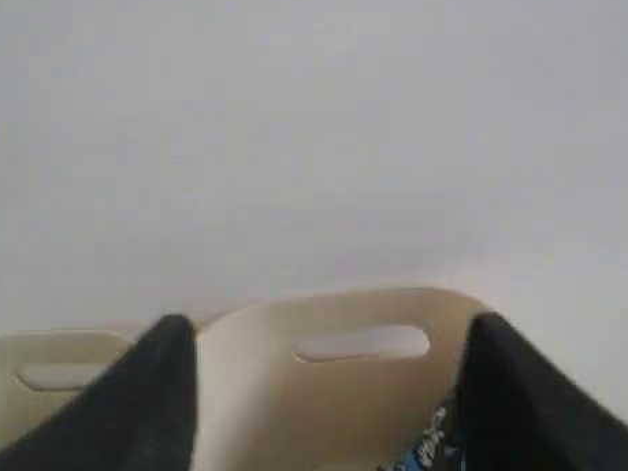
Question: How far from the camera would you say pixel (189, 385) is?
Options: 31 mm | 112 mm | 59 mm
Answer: 112 mm

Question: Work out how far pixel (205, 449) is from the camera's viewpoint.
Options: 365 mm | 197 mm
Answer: 365 mm

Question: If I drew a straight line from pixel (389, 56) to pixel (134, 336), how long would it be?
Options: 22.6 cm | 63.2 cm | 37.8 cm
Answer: 22.6 cm

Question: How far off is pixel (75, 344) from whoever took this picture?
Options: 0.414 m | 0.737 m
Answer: 0.414 m

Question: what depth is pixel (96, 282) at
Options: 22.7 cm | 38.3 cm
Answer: 38.3 cm

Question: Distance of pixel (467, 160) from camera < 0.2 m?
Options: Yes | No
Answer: No

